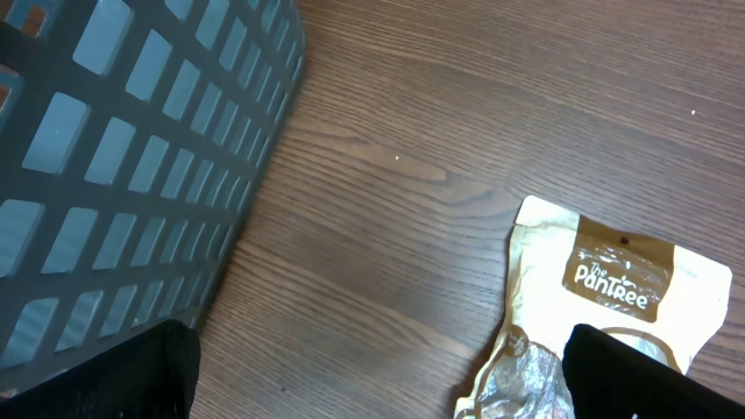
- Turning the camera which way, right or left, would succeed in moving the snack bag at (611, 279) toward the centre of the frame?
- Right.
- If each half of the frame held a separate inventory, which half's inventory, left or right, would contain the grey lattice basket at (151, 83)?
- Left.
